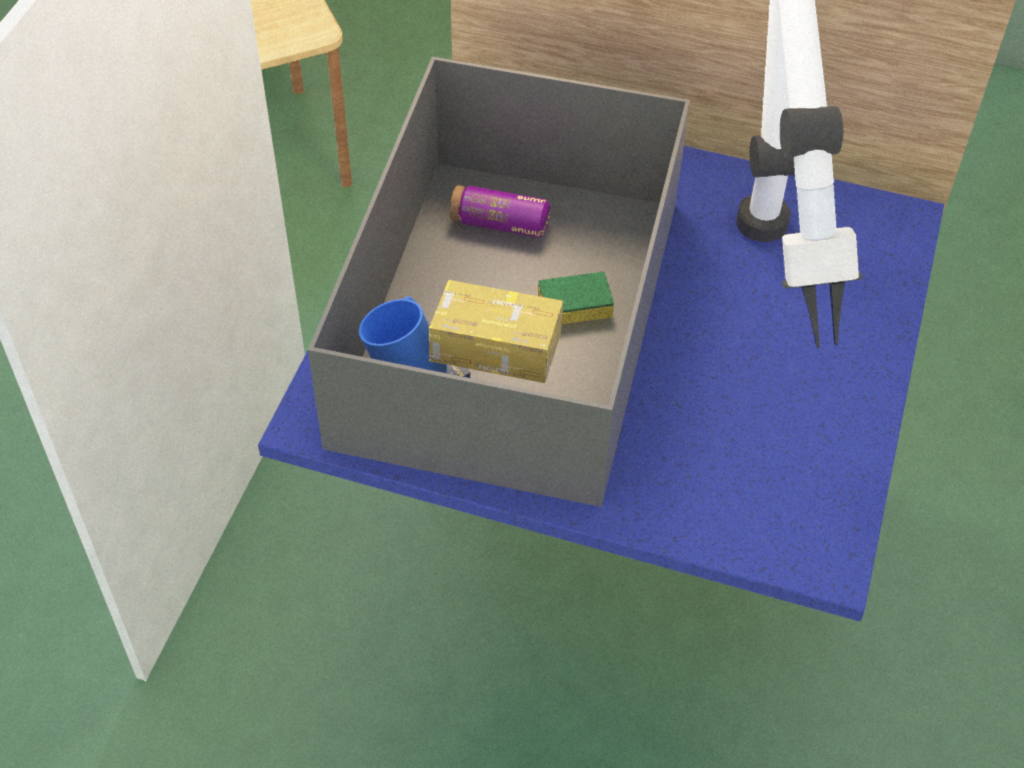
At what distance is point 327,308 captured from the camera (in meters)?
1.96

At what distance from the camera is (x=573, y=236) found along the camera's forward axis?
2.35 m

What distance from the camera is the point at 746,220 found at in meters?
2.33

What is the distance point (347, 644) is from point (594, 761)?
0.54m

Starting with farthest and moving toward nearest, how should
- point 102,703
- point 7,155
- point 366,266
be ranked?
point 102,703 > point 366,266 > point 7,155

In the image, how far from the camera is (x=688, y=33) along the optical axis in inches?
94.76

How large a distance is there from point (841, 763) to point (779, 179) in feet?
3.83

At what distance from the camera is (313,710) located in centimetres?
284.4

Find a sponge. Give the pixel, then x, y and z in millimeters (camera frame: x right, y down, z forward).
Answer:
(580, 296), at (102, -131, 2228)

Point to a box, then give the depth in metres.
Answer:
(495,331), 1.960 metres

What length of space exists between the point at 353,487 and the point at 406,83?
4.256 feet

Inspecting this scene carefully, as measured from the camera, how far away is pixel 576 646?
2935mm

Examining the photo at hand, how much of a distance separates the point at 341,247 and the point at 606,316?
1.48m

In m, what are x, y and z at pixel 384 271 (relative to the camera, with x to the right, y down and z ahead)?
(-0.190, -0.168, 2.224)

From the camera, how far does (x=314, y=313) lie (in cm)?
346.0

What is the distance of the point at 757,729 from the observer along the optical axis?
283.1 cm

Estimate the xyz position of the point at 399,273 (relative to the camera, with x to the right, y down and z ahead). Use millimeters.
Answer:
(-173, -170, 2297)

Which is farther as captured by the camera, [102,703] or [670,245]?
[102,703]

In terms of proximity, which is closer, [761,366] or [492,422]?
[492,422]
